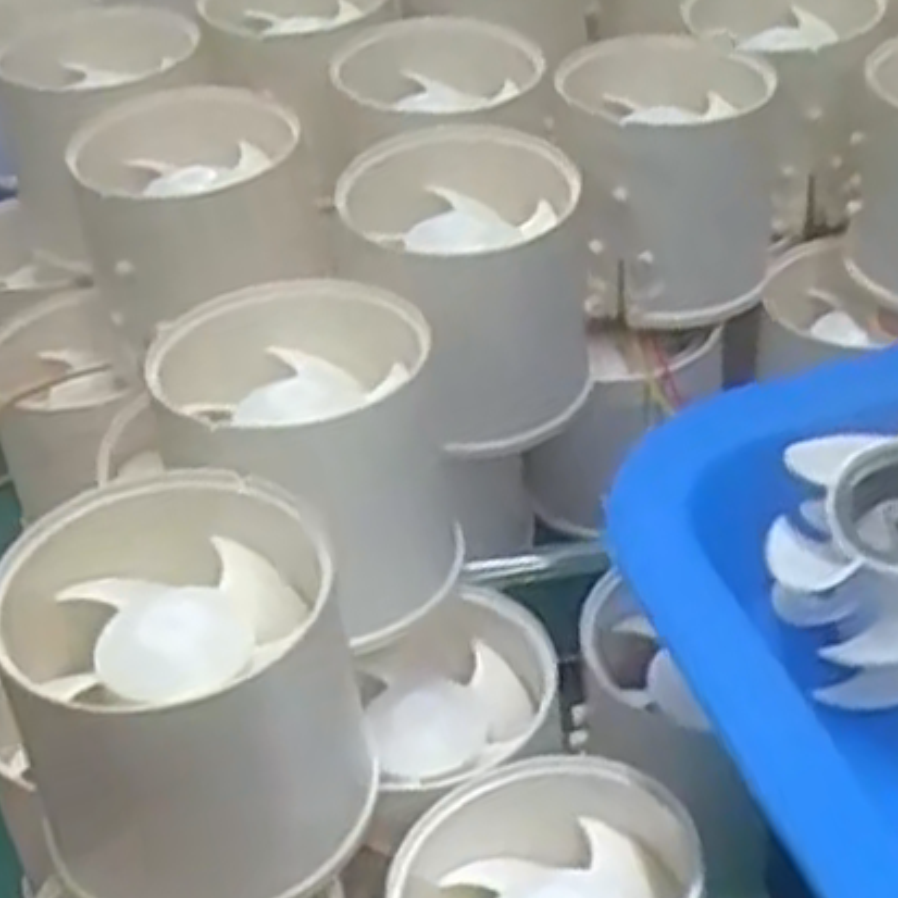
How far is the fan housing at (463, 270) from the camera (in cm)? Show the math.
Edge pixels: (461, 123), (461, 447)
Physical span ≈ 7.0 cm
Span in the image = 447 − 123 = 324 px
Focal length ≈ 1520 px
Distance from the camera = focal length × physical span / span in the image = 1520 × 7.0 / 324 = 32.8 cm
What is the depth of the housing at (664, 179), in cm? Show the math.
Edge pixels: (664, 35), (664, 327)
Physical span ≈ 7.0 cm
Span in the image = 327 − 35 = 292 px
Distance from the camera = focal length × physical span / span in the image = 1520 × 7.0 / 292 = 36.4 cm
